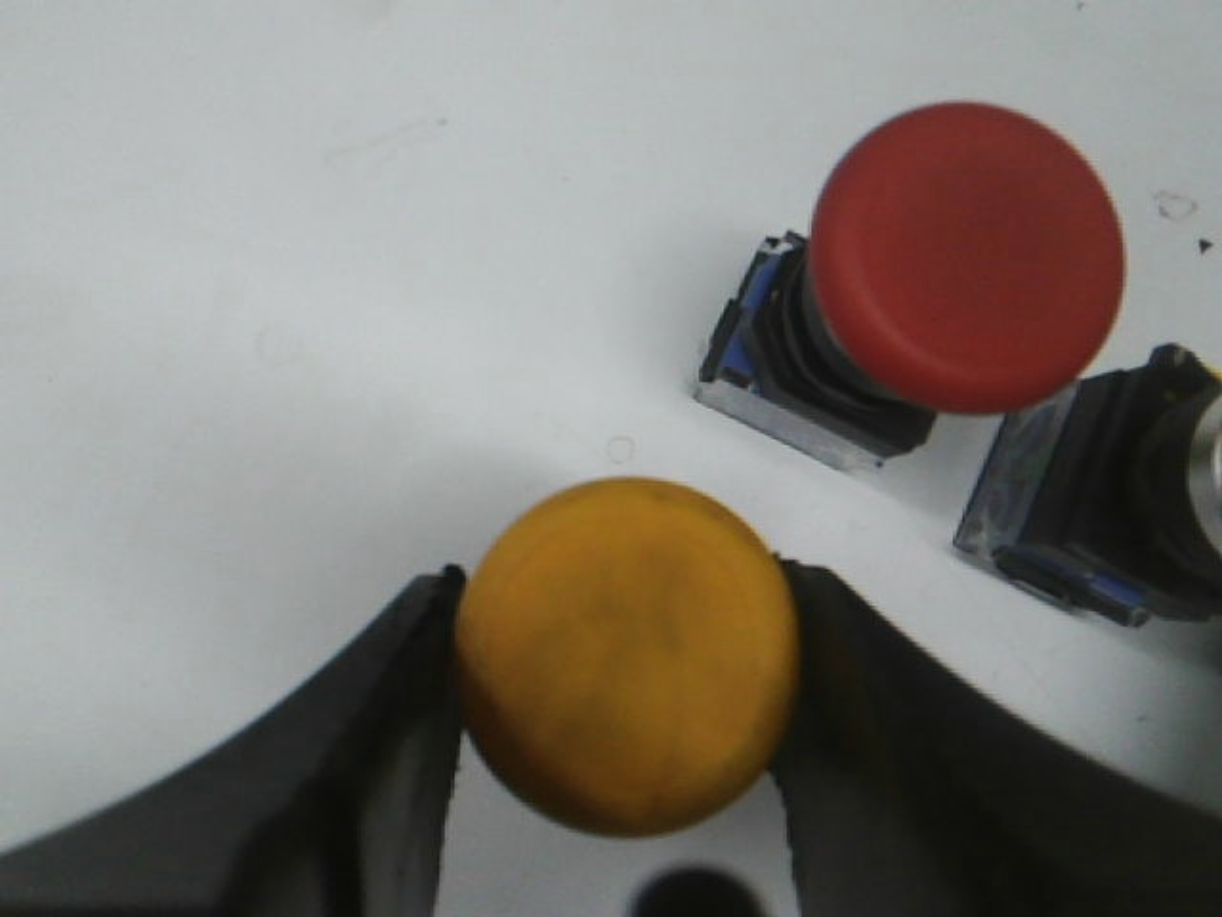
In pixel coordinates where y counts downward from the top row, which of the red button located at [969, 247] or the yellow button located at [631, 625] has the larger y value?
The yellow button

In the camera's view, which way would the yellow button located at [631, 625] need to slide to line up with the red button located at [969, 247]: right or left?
Right

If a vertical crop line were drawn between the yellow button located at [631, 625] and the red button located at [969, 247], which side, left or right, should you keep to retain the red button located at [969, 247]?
Right

